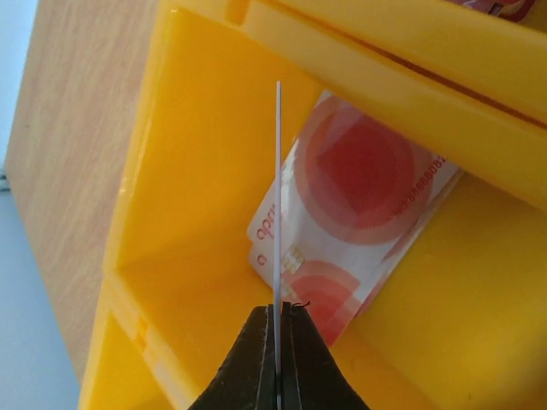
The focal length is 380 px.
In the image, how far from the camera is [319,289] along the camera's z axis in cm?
15.0

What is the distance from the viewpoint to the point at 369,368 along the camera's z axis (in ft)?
0.499

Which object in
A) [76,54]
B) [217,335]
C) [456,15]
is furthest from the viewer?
[76,54]

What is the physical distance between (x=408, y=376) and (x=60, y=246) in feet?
1.296

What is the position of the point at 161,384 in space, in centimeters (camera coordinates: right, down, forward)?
(-3.9, 6.3, 13.6)

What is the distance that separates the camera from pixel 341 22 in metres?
0.072

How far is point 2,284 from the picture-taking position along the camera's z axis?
1.734 feet

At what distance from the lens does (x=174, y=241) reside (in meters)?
0.156

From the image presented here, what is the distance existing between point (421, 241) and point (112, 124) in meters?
0.259

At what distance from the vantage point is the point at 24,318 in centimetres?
51.9

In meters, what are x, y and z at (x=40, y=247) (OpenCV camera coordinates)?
(-0.289, 0.052, 0.474)

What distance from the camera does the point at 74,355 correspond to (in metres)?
0.440

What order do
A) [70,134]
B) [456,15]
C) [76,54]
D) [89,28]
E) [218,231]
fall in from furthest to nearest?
1. [70,134]
2. [76,54]
3. [89,28]
4. [218,231]
5. [456,15]

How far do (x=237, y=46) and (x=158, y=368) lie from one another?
0.113 m

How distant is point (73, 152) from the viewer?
1.204 feet

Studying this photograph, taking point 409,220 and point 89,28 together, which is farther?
point 89,28

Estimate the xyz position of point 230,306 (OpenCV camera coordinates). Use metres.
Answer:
(-0.017, 0.040, 0.154)

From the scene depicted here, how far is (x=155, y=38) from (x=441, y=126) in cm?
8.7

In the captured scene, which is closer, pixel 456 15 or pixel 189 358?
pixel 456 15

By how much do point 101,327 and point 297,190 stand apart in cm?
10.4

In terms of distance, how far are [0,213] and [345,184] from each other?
0.629m

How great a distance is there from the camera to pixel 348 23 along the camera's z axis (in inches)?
2.79

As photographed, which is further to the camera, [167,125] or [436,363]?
[436,363]
